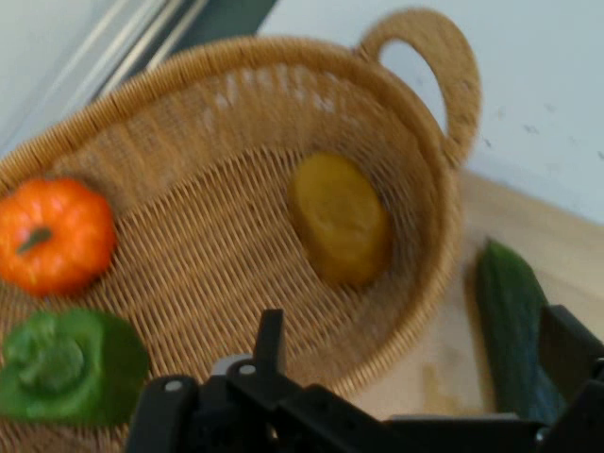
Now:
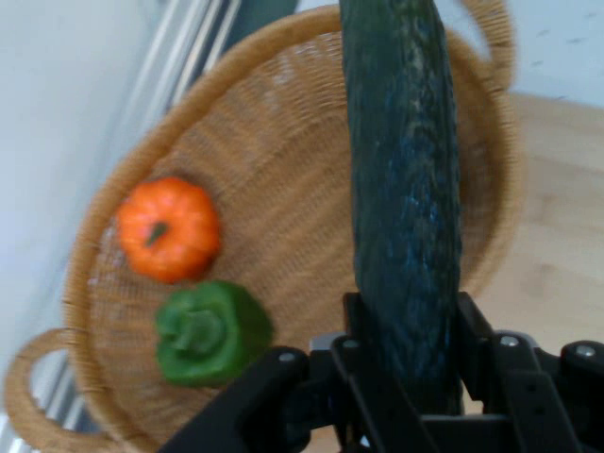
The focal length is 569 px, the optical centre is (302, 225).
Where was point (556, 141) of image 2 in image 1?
[492, 229]
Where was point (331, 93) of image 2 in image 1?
[274, 128]
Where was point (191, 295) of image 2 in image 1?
[56, 319]
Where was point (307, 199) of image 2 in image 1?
[221, 234]
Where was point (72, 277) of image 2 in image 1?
out of view
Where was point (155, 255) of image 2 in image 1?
[27, 263]
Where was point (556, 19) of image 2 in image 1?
[513, 106]
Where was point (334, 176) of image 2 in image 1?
[256, 214]
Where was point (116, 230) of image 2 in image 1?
out of view
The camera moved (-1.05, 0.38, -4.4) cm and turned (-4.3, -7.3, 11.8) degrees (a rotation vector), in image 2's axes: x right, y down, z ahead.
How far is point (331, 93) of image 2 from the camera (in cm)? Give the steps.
Match in image 1: (274, 128)
Lens distortion: small
Without the rotation = (274, 128) rotated by (4.3, 7.3, -11.8) degrees = (322, 84)
Parallax in x = 322 - 331 = -9 px, too small to triangulate
Depth ≈ 46.0 cm
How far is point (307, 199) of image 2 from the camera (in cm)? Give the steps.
Match in image 1: (221, 234)
Lens distortion: small
Without the rotation = (221, 234) rotated by (4.3, 7.3, -11.8) degrees = (293, 200)
Parallax in x = 293 - 307 = -14 px
Pixels from centre = 293 - 302 = -9 px
Depth = (focal length × move right - pixels from centre × move ahead) / parallax = (569 × (-1.05) - (-9) × (-4.4)) / (-14) = (-597.45 - 39.6) / (-14) = -637.05 / (-14) = 45.5 cm
